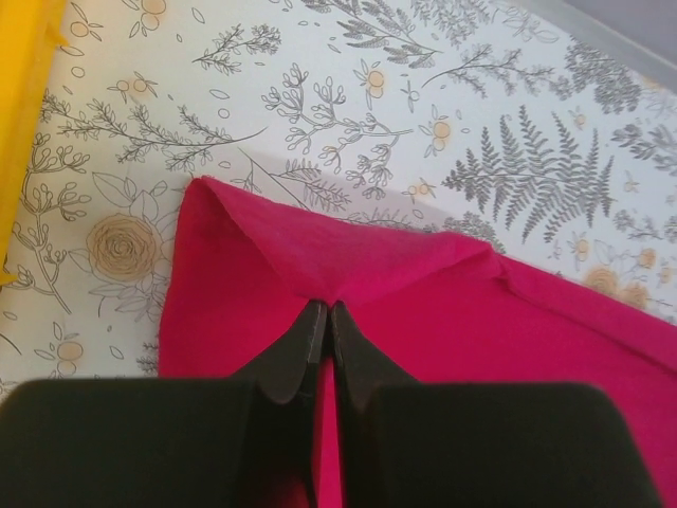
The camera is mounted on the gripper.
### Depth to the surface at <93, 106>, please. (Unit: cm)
~22.8 cm

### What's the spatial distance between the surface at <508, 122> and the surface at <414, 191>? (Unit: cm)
~9.3 cm

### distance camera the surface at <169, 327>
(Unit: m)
~0.245 m

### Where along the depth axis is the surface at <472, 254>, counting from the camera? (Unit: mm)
~291 mm

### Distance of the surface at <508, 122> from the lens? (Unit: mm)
~303 mm

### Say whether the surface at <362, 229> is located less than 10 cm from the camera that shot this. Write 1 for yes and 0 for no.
0

